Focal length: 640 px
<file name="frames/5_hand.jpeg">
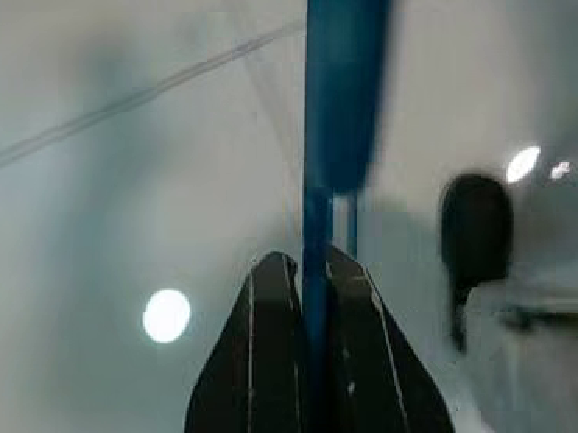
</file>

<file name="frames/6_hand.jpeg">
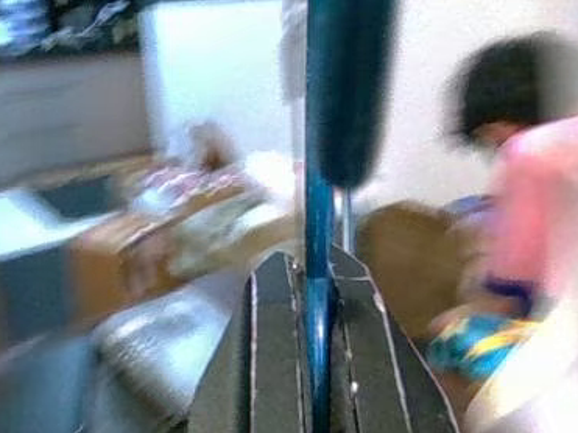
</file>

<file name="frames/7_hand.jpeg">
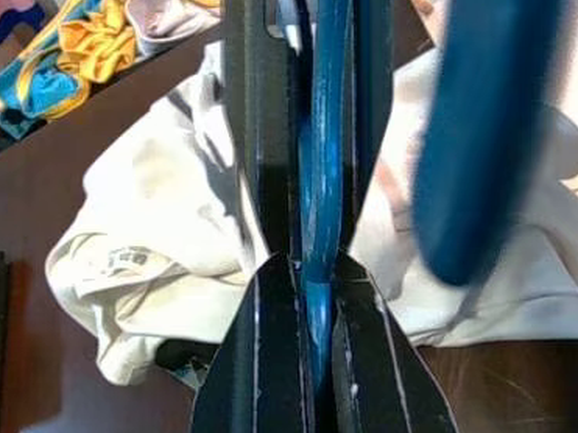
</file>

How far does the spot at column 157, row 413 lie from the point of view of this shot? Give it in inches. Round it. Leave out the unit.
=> 16
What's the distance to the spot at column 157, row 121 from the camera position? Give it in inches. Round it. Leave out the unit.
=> 15
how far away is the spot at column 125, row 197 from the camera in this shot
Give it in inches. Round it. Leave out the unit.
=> 14
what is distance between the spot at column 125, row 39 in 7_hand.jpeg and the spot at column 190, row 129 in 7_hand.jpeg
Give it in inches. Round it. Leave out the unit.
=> 17
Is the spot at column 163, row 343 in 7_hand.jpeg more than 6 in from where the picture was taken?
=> Yep
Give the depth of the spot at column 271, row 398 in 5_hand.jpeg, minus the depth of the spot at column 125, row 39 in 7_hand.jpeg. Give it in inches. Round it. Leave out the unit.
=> -26
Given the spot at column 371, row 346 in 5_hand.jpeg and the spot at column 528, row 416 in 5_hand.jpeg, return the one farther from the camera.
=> spot at column 528, row 416 in 5_hand.jpeg
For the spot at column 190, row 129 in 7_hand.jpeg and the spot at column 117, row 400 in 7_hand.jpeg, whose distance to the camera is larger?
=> spot at column 117, row 400 in 7_hand.jpeg
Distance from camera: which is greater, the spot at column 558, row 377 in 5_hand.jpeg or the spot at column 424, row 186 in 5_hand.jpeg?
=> spot at column 424, row 186 in 5_hand.jpeg
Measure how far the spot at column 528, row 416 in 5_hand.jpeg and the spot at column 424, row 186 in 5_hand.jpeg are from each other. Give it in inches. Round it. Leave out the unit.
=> 16
